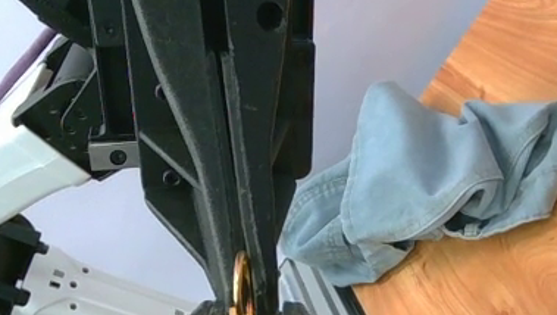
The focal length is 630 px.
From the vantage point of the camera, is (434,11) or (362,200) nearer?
(362,200)

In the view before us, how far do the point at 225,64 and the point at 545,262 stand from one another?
1.368ft

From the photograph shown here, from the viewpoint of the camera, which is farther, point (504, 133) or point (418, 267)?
point (418, 267)

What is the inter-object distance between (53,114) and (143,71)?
148 mm

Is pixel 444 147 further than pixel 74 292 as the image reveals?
Yes

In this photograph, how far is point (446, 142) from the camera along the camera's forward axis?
609 mm

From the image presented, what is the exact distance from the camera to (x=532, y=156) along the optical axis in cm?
54.8

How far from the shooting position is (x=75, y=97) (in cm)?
31.2

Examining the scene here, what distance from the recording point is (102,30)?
201 millimetres

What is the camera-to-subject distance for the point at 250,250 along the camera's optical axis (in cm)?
16.0

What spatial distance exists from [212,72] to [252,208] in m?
0.040

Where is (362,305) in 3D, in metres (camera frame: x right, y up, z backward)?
(0.094, -0.166, -0.697)

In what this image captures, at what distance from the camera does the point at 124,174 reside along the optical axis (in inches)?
31.68

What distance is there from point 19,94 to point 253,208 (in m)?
0.237

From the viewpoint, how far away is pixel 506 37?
0.712 meters

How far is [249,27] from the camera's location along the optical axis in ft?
0.594

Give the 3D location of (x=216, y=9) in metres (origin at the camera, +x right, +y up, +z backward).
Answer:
(-0.017, 0.041, -0.184)
